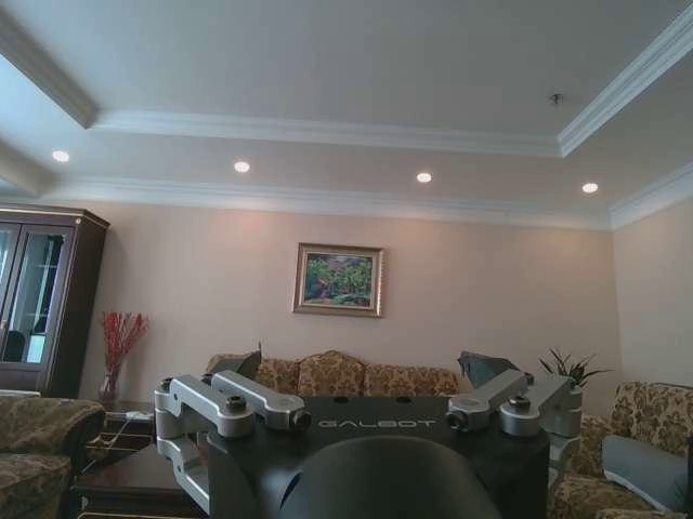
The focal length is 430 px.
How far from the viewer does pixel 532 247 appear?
153.67 inches

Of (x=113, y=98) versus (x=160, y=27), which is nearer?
(x=160, y=27)

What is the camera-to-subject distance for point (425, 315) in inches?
147.66

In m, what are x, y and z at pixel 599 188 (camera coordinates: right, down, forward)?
(2.182, -0.627, 3.538)

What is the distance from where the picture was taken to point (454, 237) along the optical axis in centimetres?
391.2

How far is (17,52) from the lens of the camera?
228.8cm

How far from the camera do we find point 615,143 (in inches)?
111.09

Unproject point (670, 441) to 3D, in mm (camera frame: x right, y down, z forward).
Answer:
(1652, 899, 2095)

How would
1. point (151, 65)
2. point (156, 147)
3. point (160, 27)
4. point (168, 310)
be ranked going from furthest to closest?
1. point (168, 310)
2. point (156, 147)
3. point (151, 65)
4. point (160, 27)

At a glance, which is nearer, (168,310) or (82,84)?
(82,84)

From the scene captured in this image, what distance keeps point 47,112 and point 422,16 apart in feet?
8.389

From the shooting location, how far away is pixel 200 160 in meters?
3.470

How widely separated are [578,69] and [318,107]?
5.054 ft

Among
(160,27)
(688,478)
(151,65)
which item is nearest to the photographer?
(688,478)

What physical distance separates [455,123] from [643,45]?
1098 mm

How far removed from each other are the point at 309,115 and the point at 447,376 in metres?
2.244

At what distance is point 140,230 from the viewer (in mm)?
3863

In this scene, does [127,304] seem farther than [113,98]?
Yes

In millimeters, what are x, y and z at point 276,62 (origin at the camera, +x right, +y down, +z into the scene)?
(-365, -1140, 2386)

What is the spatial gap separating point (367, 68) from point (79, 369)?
10.857 feet

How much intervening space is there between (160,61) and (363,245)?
2.169 metres

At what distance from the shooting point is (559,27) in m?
2.015

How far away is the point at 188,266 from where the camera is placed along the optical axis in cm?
380.2
